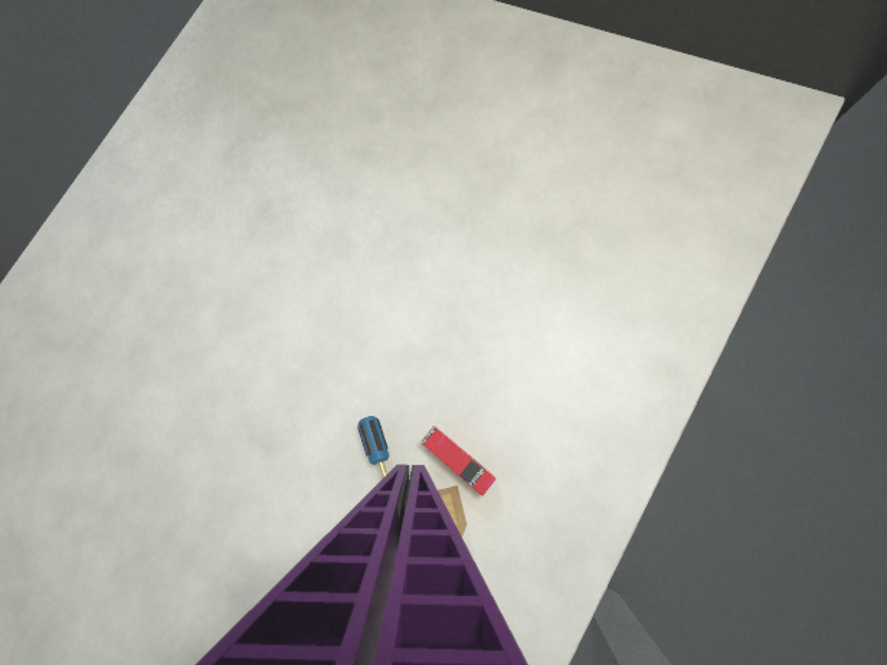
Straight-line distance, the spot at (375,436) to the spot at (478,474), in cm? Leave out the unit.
10.4
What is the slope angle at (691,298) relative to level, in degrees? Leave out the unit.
0
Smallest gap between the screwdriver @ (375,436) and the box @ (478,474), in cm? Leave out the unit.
3.4
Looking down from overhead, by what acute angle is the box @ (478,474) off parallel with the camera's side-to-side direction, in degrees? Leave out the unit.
39
